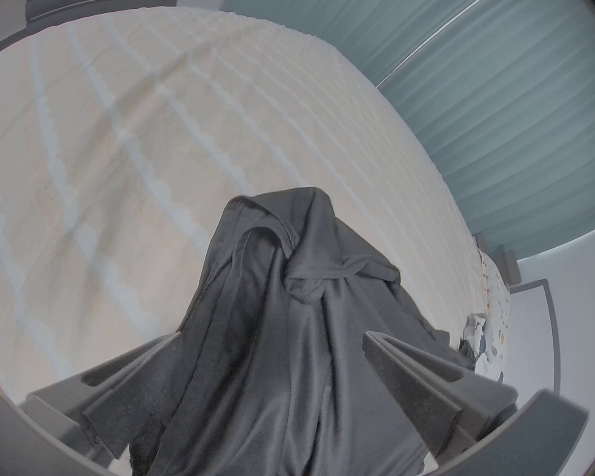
Estimate the true distance between point [227, 233] and point [399, 195].
[1] 41.0 cm [2] 21.5 cm [3] 11.2 cm [4] 78.4 cm
1
Say the depth of point [302, 189].
[1] 45.7 cm [2] 23.2 cm [3] 89.8 cm [4] 11.8 cm
2
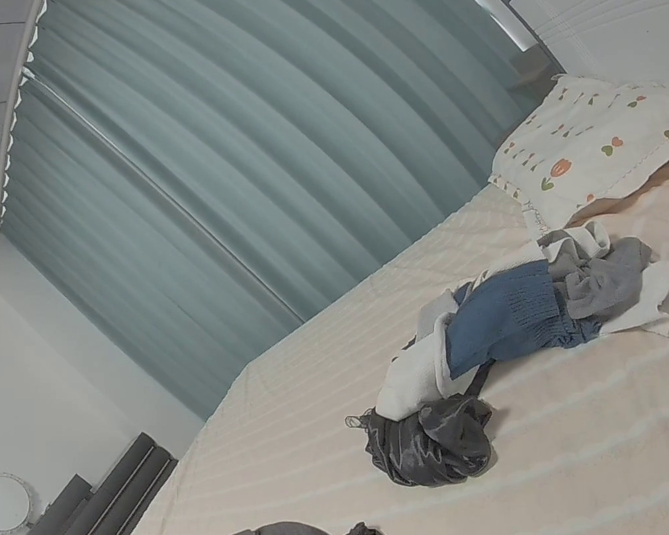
Estimate the true distance between point [19, 235] and point [274, 67].
[1] 2442.6 cm [2] 1169.9 cm [3] 268.4 cm [4] 560.3 cm
3
Say the depth of point [268, 330].
[1] 216.0 cm [2] 466.6 cm
1
